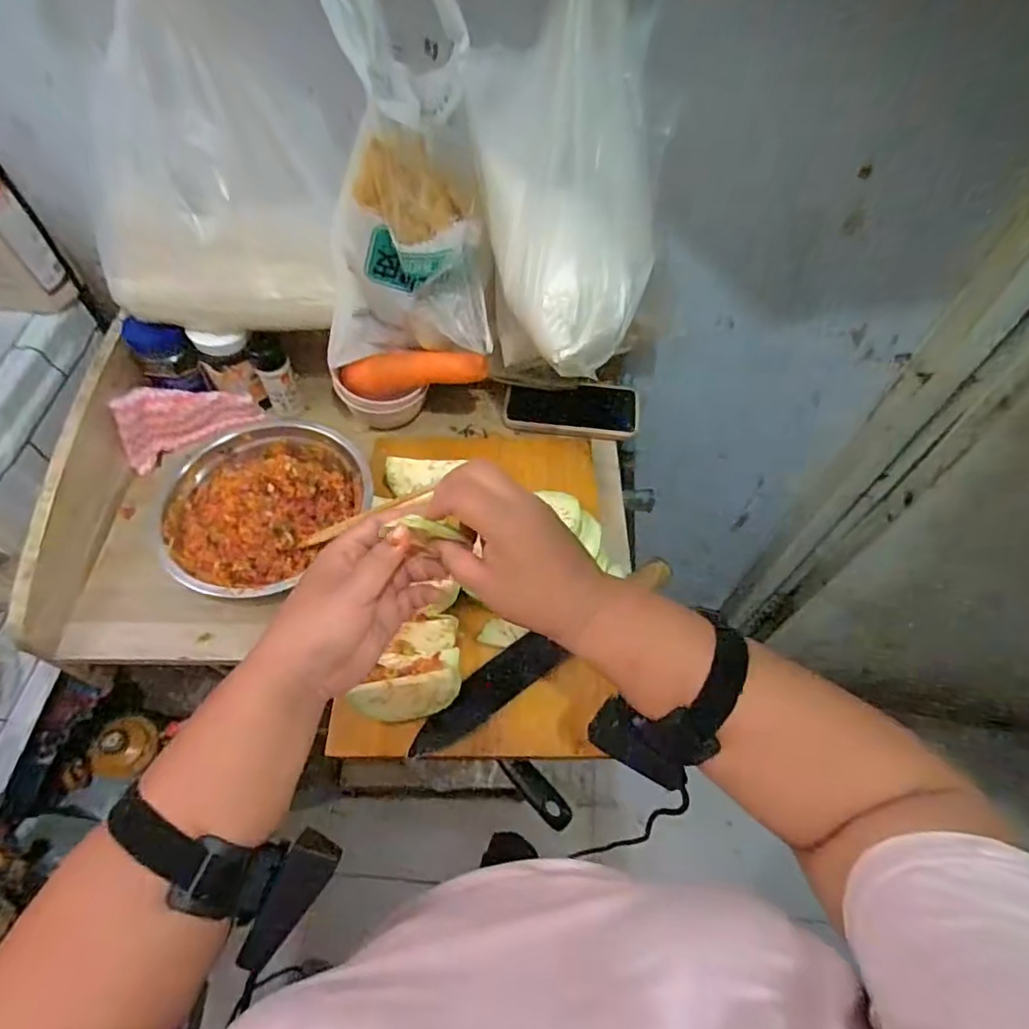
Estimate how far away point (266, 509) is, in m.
0.58
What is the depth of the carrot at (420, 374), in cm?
65.2
